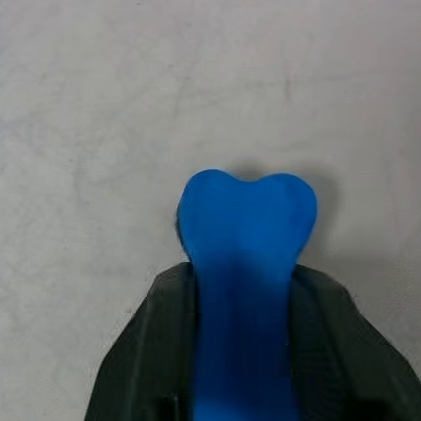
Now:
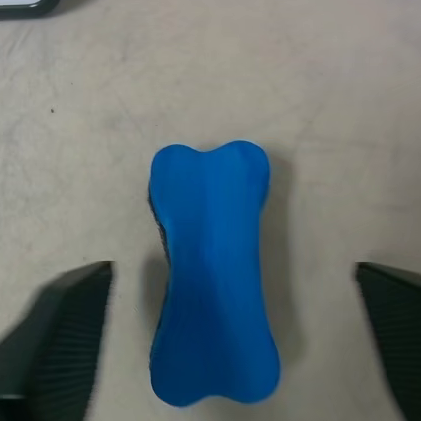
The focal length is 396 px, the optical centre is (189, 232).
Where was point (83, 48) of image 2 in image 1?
out of view
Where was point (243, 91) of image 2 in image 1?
[111, 67]
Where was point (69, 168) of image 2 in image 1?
out of view
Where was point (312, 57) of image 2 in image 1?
[176, 11]
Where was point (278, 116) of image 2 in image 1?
[151, 82]
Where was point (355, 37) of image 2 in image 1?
out of view
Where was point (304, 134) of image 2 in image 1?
[181, 94]
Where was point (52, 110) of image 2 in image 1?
out of view
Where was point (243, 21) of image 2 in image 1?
out of view
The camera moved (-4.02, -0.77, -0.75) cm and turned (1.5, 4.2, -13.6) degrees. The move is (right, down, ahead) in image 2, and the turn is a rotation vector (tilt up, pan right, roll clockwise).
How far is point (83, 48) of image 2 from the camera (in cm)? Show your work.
In image 1: out of view, so can't triangulate
Estimated depth ≈ 13.6 cm
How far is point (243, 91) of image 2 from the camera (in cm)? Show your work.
In image 1: (111, 67)
Lens distortion: small
Corrected for the turn = (111, 67) rotated by (-1.5, -4.2, 13.6) degrees = (122, 60)
Parallax in x = 122 − 243 = -121 px
Pixels from centre = 122 − 189 = -67 px
Depth = (focal length × move right − pixels from centre × move ahead) / parallax = (396 × (-4.02) − (-67) × (-0.75)) / (-121) = (-1591.92 − 50.25) / (-121) = -1642.17 / (-121) = 13.6 cm
